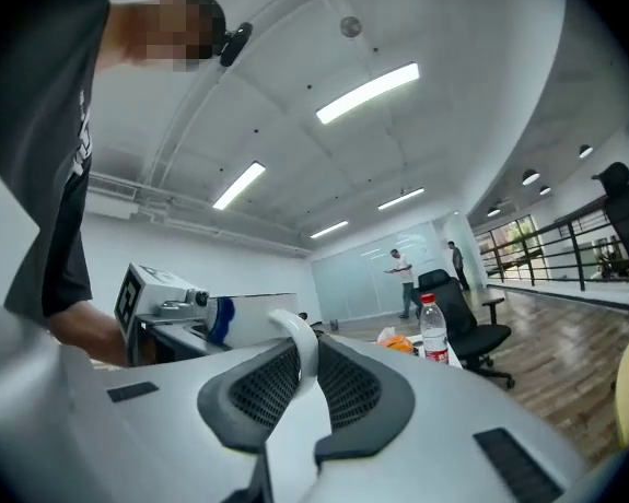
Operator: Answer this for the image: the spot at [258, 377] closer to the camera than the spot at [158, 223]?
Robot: Yep
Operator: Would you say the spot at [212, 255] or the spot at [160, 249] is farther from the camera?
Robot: The spot at [212, 255]
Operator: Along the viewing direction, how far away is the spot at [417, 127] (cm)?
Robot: Roughly 269 cm
